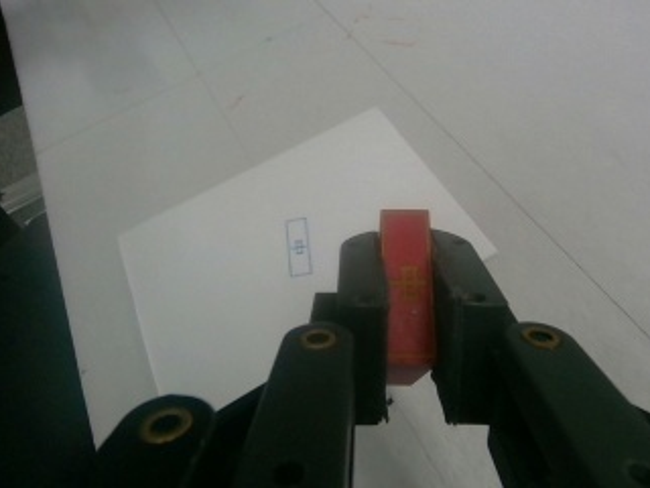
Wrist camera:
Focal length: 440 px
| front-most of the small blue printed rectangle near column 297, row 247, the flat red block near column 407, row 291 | the flat red block |
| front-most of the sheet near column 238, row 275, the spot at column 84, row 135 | the sheet near column 238, row 275 |
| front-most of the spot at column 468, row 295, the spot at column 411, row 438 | the spot at column 468, row 295 |
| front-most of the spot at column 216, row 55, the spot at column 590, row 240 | the spot at column 590, row 240 |
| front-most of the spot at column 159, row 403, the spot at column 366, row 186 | the spot at column 159, row 403 |
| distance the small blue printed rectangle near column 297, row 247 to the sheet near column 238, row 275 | 2.9 cm |
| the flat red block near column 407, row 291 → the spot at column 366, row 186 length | 12.5 cm |
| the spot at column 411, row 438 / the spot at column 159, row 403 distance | 11.5 cm |
